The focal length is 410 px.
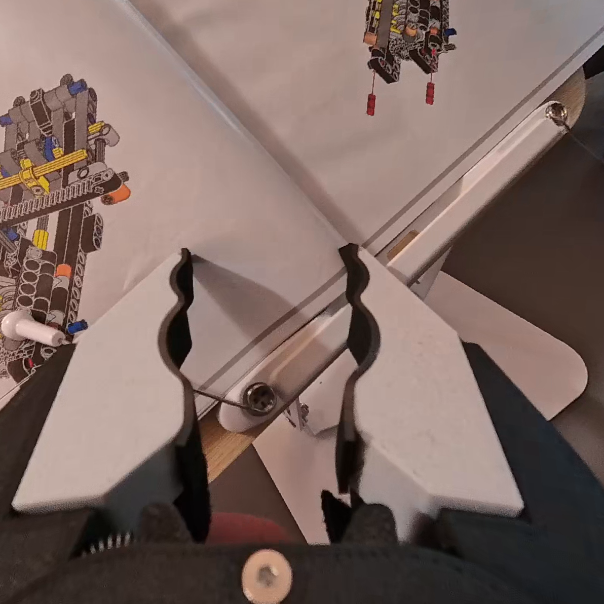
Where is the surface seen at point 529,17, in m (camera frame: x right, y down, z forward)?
(0.117, -0.149, 0.222)

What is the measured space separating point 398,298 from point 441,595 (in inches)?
2.68

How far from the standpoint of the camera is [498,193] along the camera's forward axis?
0.182m

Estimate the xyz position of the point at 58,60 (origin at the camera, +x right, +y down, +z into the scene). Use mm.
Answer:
(-85, -83, 132)

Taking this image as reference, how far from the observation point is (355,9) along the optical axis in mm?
194

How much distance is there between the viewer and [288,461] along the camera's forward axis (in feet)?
1.016

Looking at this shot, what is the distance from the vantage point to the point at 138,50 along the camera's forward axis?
0.454 ft

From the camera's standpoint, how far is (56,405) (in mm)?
73

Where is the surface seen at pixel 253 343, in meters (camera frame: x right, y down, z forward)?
(-0.018, 0.014, 0.143)

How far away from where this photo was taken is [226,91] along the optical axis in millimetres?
170

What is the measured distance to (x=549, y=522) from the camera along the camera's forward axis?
0.062 metres

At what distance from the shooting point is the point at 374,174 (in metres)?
0.181

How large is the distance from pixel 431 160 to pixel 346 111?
0.044m

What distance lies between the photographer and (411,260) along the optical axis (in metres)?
0.165
